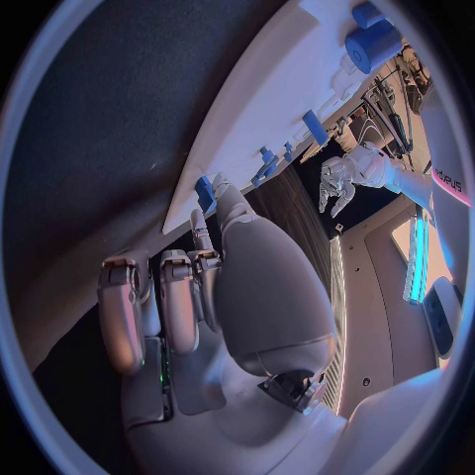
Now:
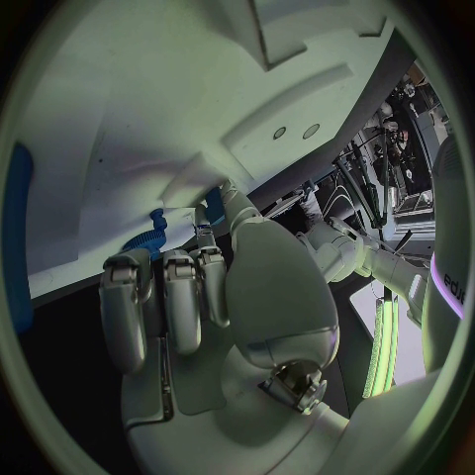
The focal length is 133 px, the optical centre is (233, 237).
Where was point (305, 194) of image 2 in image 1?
[339, 128]
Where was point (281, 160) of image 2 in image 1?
[331, 111]
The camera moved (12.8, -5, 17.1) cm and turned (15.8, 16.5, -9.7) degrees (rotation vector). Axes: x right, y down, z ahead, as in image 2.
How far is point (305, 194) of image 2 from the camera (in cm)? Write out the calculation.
Same point in image 1: (339, 128)
Lens distortion: too large to triangulate
Depth ≈ 131.8 cm
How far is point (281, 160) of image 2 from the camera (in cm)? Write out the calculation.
Same point in image 1: (331, 111)
Lens distortion: too large to triangulate
Depth ≈ 16.0 cm
